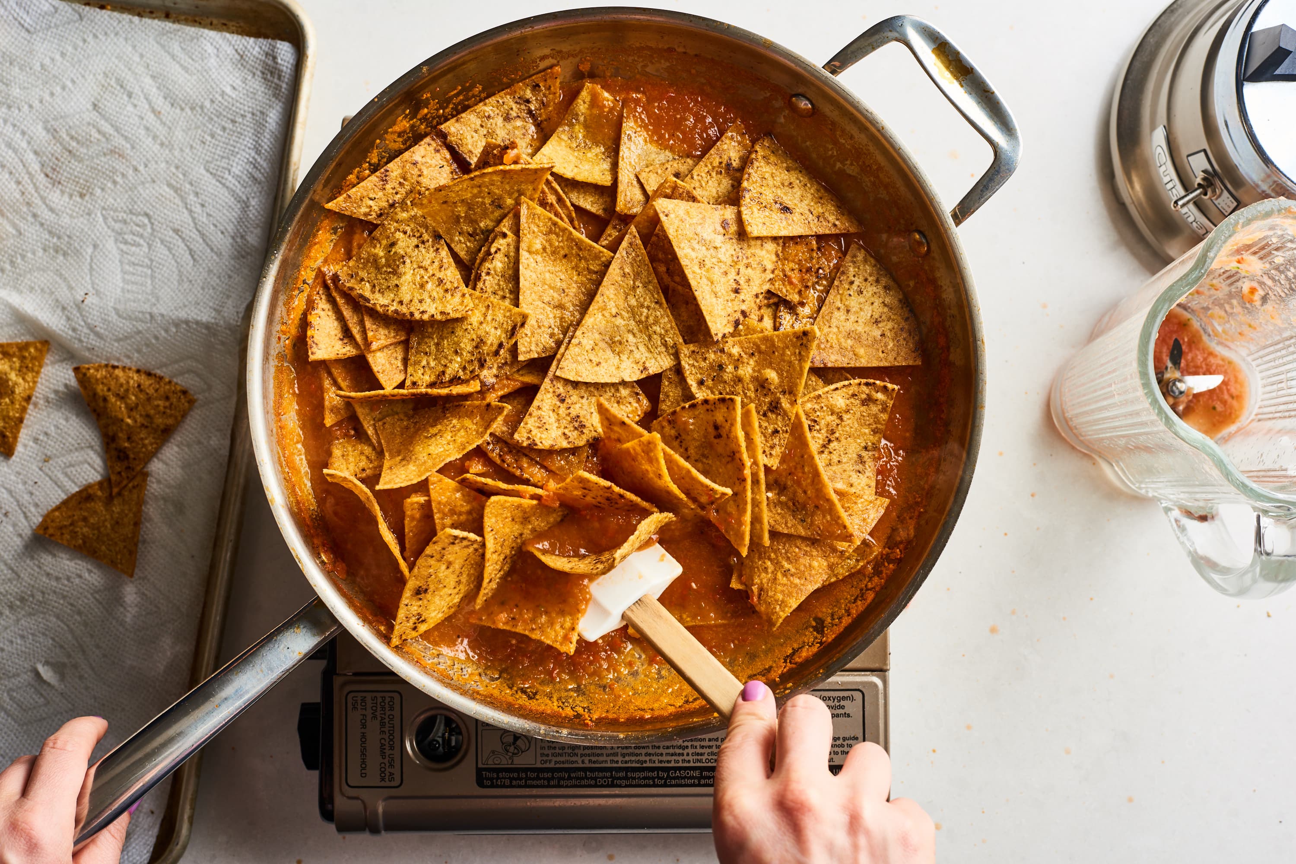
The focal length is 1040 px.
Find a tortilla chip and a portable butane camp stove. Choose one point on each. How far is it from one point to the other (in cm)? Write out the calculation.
Tortilla chip: pixel (554, 280), depth ≈ 47.6 cm
Portable butane camp stove: pixel (509, 768), depth ≈ 51.0 cm
Gap in the image plane ≈ 23.5 cm
Depth gap = 51.0 - 47.6 = 3.4 cm
Total distance = sqrt(gap in the image plane^2 + depth gap^2) = sqrt(23.5^2 + 3.4^2) = 23.7 cm
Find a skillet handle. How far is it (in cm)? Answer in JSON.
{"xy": [201, 715], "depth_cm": 42.0}
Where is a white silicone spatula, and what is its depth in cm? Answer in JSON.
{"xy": [657, 623], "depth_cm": 44.8}
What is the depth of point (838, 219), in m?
0.505
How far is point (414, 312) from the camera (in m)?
0.468
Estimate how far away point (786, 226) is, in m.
0.490
